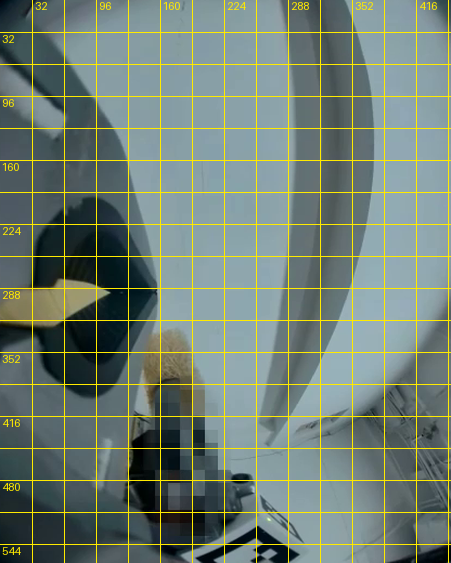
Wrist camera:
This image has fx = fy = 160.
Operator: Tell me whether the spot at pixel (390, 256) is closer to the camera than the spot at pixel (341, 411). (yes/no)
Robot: yes
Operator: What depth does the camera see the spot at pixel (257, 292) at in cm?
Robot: 60 cm
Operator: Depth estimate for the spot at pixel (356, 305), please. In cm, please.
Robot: 46 cm
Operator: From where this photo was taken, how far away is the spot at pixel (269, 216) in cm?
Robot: 47 cm
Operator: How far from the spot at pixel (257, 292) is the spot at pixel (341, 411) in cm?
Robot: 173 cm
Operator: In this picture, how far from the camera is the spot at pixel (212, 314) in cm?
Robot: 63 cm
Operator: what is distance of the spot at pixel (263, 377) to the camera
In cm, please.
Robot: 88 cm
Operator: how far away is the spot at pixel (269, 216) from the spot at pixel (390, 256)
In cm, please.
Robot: 42 cm
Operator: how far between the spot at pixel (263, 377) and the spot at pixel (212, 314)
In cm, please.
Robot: 58 cm
